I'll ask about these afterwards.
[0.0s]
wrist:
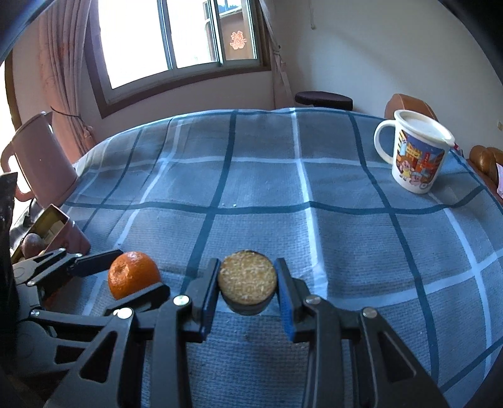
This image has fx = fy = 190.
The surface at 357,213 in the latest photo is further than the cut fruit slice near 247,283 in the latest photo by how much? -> About 8.2 cm
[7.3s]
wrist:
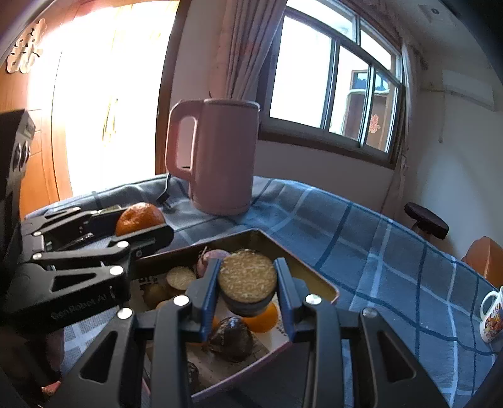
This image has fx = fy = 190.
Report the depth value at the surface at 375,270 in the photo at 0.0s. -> About 13.0 cm
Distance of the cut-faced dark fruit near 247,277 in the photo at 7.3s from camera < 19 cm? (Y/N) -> Y
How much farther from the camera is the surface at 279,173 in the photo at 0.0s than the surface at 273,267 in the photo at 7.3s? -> 13.9 cm
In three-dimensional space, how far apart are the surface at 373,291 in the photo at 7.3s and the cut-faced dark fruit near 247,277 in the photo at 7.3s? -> About 24.0 cm
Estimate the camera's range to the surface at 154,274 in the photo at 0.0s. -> About 13.0 cm
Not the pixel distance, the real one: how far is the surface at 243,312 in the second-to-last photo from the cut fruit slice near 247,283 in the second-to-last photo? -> About 2.0 cm
